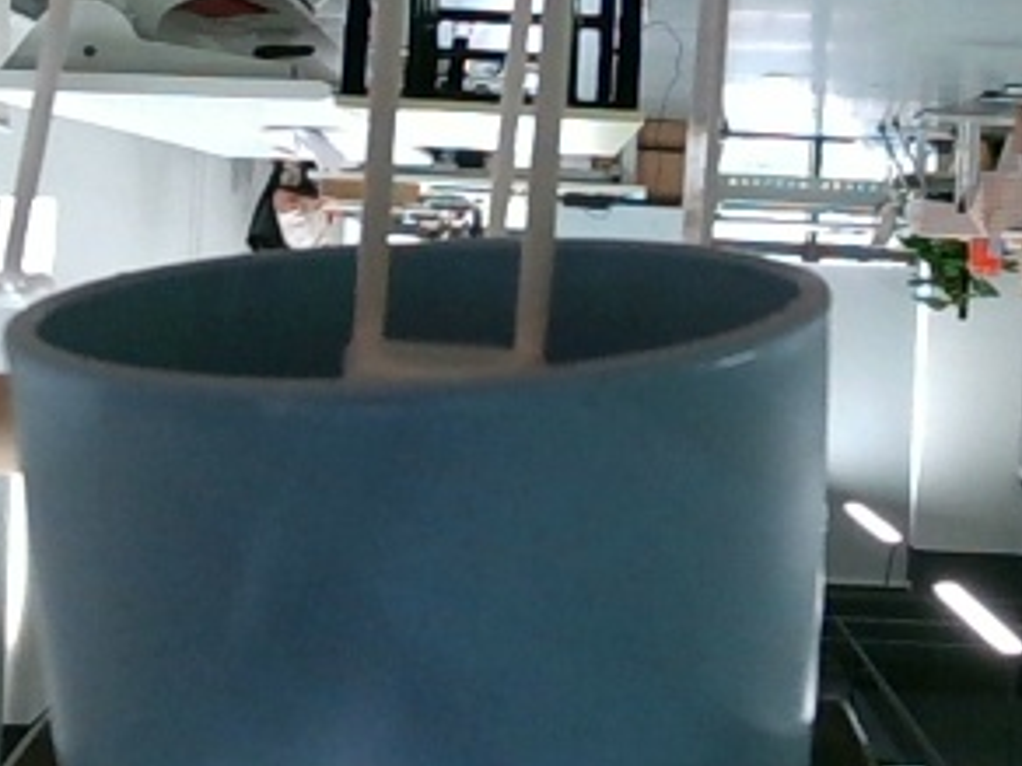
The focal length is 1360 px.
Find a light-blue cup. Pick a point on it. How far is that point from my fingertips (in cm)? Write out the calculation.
Where the fingertips would meet: pixel (457, 737), depth ≈ 16.4 cm
Light-blue cup: pixel (435, 662), depth ≈ 9.7 cm
Ahead = object depth − fingertip depth = 9.7 − 16.4 = -6.7 cm
Right of the fingertips ≈ 0.3 cm
Down from the fingertips ≈ -3.1 cm
Total distance = √(ahead² + right² + down²) = √((-6.7)² + 0.3² + (-3.1)²) = 7.4 cm
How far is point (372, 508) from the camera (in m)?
0.09
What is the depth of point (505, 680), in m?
0.10
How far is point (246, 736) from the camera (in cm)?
9.9
